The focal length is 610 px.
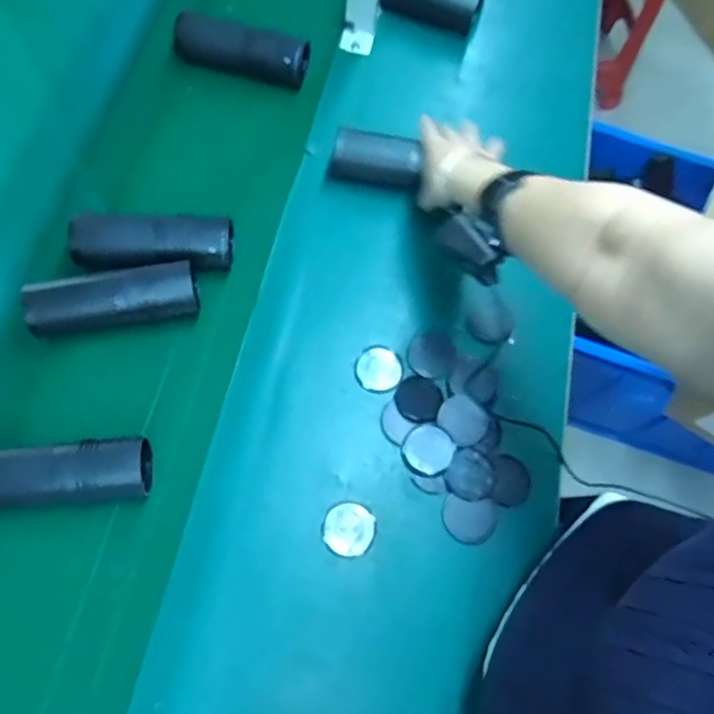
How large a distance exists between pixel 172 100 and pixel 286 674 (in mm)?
731

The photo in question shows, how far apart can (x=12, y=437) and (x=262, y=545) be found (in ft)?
0.910

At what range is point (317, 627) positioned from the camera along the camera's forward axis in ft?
1.832

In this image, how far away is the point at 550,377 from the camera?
2.131ft

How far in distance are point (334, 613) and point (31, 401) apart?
0.377m

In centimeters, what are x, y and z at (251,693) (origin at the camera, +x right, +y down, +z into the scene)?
(-9.3, 29.5, 53.0)

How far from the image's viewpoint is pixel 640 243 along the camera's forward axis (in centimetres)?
37.7

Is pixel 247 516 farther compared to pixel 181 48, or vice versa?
pixel 181 48

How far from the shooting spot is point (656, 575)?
0.829 ft

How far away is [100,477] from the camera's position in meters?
0.536

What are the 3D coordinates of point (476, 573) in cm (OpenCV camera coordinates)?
(11.4, 20.5, 57.3)

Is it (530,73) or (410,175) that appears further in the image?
(530,73)

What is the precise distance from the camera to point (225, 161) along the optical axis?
0.885 meters

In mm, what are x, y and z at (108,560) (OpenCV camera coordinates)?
(-237, 193, 575)

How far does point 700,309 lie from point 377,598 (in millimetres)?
392

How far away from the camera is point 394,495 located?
587 millimetres

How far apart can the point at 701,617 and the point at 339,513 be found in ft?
1.266

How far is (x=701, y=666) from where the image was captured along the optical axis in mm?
216

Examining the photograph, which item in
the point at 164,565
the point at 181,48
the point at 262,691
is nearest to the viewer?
the point at 262,691

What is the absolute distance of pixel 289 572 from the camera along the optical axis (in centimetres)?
56.5

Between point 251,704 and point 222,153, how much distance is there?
702mm

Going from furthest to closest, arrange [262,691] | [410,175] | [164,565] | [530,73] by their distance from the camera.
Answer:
[530,73], [410,175], [164,565], [262,691]

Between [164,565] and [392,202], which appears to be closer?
[164,565]
